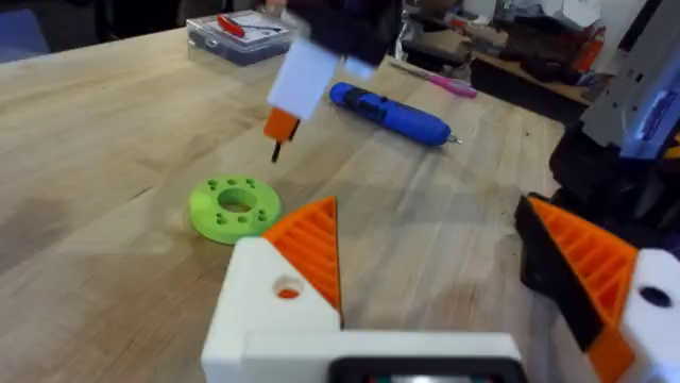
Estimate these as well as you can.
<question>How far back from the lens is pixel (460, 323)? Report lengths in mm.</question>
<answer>Around 356 mm.</answer>
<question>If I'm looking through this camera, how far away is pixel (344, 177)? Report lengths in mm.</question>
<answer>Around 497 mm.</answer>
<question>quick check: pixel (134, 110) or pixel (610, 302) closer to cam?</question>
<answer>Pixel (610, 302).</answer>
